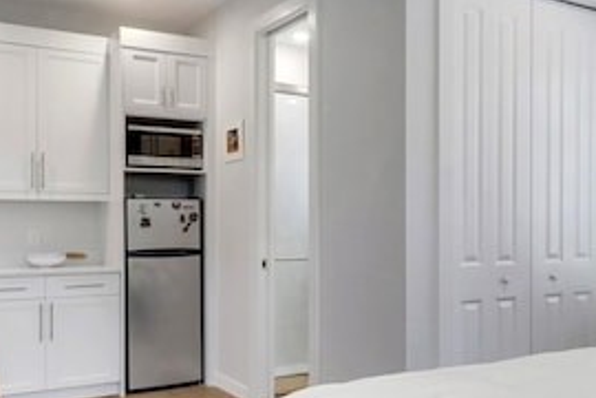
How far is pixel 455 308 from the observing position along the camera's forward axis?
3.25 meters

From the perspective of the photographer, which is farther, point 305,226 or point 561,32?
point 305,226

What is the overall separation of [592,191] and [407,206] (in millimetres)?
1355

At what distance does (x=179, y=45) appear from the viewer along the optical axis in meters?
5.23

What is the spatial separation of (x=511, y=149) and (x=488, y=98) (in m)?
0.29

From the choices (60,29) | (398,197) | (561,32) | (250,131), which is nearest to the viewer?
(398,197)

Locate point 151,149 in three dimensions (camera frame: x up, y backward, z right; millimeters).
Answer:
(340, -5138, -1029)

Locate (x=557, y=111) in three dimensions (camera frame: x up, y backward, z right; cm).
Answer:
(47, -369, 142)

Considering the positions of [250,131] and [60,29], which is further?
[60,29]

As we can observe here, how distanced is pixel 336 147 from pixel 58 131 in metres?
2.32

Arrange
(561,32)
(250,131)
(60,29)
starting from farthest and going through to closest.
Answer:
(60,29) > (250,131) > (561,32)

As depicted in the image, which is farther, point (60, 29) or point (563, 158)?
point (60, 29)

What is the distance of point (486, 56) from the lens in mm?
3431

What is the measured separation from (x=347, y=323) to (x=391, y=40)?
1407 mm

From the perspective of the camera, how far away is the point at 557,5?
12.2ft

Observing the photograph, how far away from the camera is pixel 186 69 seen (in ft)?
17.3

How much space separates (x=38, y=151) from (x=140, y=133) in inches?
26.8

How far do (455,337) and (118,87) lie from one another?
10.1ft

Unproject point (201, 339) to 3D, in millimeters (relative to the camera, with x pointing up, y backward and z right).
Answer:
(-1056, -5185, -698)

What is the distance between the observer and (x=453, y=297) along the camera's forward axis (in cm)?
323

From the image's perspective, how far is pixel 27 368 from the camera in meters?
4.64

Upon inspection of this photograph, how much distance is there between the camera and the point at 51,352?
4721 millimetres

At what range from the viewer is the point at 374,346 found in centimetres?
330
